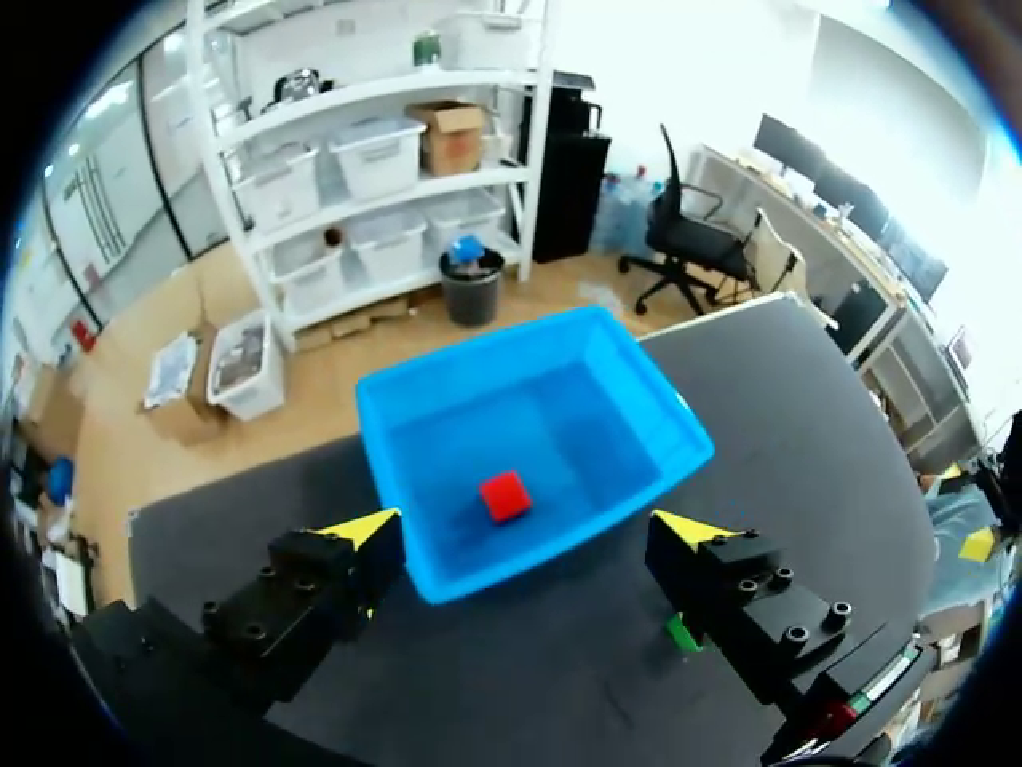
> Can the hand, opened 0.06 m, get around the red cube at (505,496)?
Yes
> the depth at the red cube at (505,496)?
Approximately 9.3 in
